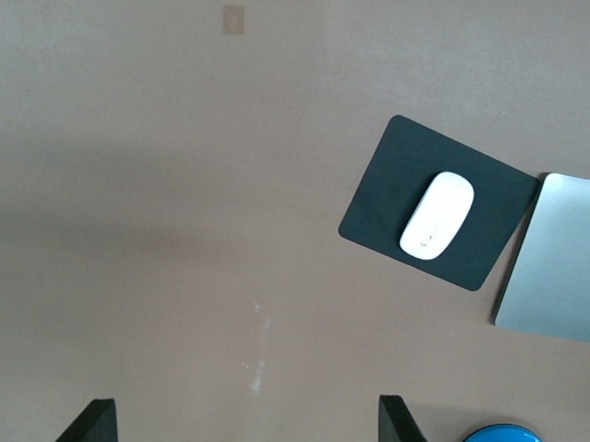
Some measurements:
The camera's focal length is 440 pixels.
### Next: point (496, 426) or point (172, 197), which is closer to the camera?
point (172, 197)

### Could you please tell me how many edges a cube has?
A cube has twelve edges.

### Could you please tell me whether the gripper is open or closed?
The gripper is open, with its two fingers spread well apart.

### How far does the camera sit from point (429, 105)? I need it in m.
0.531 meters

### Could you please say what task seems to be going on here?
No clear task can be made out, as the gripper is simply over a mostly bare surface with a few items off to the right.

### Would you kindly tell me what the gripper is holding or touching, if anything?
Nothing that can be seen

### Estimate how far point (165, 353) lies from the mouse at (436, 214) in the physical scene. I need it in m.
0.405 meters

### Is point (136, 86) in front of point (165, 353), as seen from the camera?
yes

